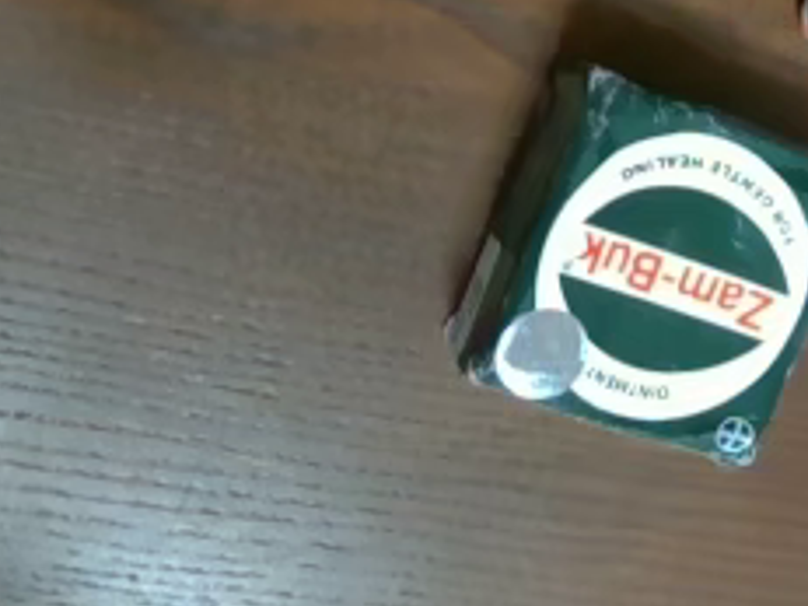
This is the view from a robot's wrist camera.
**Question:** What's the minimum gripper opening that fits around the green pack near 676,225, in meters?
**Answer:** My estimate is 0.064 m.

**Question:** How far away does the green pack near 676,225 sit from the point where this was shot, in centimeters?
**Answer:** 20.6 cm from the camera.

